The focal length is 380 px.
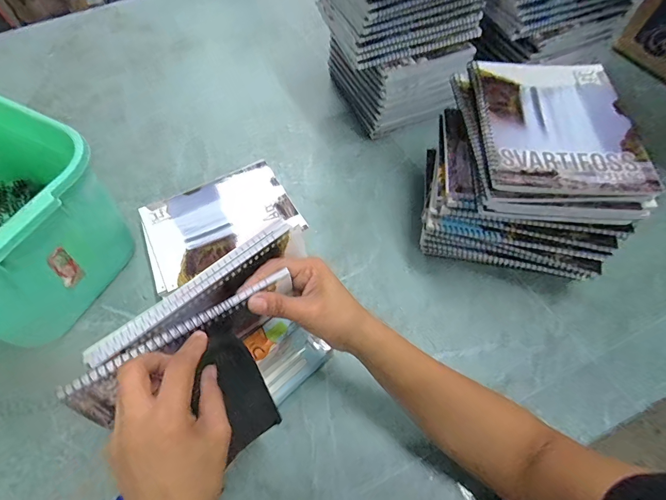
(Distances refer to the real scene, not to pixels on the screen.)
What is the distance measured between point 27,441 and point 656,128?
1.13m

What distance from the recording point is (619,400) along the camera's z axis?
458 mm

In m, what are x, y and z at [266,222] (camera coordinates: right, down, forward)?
(-0.092, -0.037, 0.510)

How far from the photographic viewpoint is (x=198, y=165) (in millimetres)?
620

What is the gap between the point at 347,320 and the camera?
1.067 feet

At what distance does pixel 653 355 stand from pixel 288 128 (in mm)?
604

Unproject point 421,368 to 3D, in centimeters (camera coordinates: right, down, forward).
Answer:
(7.9, 10.7, 35.2)

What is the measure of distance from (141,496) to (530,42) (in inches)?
29.66

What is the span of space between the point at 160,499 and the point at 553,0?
0.77m

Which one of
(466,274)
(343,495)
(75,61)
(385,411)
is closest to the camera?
(343,495)

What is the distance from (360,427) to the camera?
429mm

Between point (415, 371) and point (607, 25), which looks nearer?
point (415, 371)

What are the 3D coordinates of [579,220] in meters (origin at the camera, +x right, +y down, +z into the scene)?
(0.260, -0.032, 0.429)

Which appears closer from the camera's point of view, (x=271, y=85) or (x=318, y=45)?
(x=271, y=85)

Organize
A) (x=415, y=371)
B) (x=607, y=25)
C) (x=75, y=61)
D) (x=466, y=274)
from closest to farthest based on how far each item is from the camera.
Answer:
(x=415, y=371) < (x=466, y=274) < (x=607, y=25) < (x=75, y=61)

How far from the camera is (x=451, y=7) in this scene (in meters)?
0.56

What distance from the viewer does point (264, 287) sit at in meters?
0.31

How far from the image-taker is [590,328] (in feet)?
1.63

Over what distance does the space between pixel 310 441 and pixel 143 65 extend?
80.0 cm

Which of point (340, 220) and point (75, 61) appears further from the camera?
point (75, 61)

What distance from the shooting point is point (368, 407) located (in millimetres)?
438

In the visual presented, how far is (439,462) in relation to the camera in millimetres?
410

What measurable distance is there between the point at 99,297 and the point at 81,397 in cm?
26.4
